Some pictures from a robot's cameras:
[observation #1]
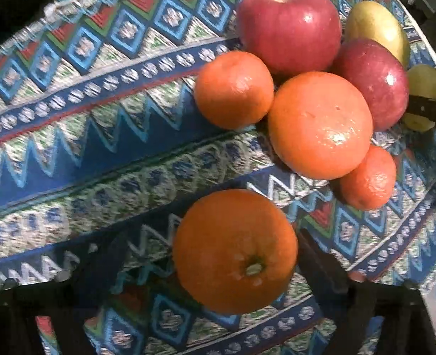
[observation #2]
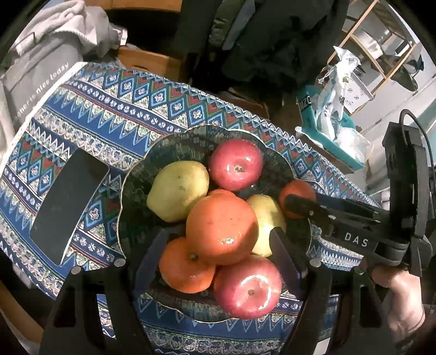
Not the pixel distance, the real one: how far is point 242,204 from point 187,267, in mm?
81 millimetres.
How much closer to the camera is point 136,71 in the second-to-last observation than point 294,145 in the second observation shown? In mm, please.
175 millimetres.
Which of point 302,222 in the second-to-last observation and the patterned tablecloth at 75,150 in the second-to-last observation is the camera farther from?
Point 302,222 in the second-to-last observation.
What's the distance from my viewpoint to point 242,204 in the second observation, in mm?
147 millimetres.
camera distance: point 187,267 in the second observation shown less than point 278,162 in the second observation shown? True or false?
True.
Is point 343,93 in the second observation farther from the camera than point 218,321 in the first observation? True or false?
True.
